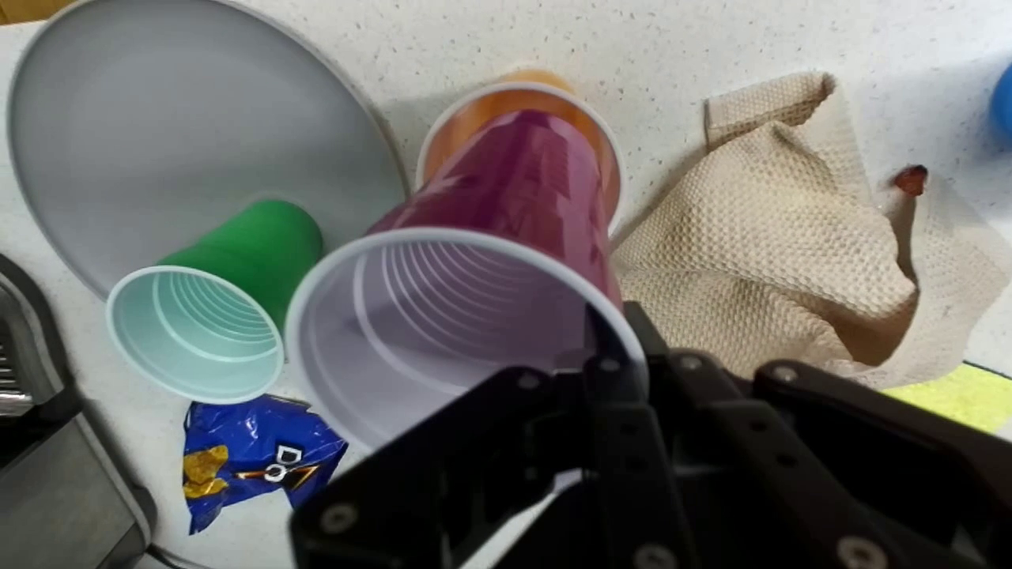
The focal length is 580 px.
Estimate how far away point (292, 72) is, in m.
0.343
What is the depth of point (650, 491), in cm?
8.2
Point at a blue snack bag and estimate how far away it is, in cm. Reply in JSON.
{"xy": [262, 447], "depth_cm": 47.4}
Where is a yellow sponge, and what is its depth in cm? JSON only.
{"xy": [968, 396], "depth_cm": 41.6}
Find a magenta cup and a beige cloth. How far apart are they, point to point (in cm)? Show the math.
Magenta cup: at (447, 299), depth ≈ 20.3 cm
Beige cloth: at (764, 259), depth ≈ 33.0 cm
Offset in the image plane ≈ 16.8 cm
Depth offset = 33.0 - 20.3 = 12.7 cm
Distance = sqrt(offset in the image plane^2 + depth offset^2) = sqrt(16.8^2 + 12.7^2) = 21.1 cm
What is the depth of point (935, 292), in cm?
33.3
